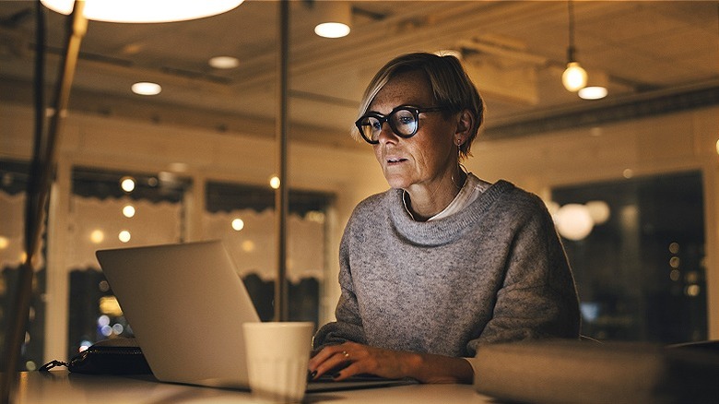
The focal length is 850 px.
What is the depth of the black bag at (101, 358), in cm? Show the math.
Edge pixels: (38, 369), (150, 369)
Real size ≈ 18.5 cm
Apparent size = 150 − 38 = 112 px
Depth = focal length × real size / apparent size = 850 × 18.5 / 112 = 140.4 cm
